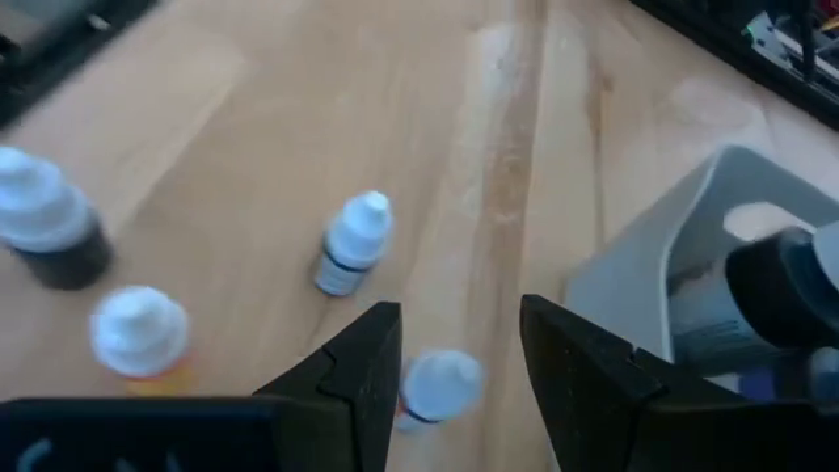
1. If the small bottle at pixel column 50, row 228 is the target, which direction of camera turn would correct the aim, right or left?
left
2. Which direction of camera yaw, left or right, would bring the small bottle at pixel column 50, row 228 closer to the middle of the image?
left
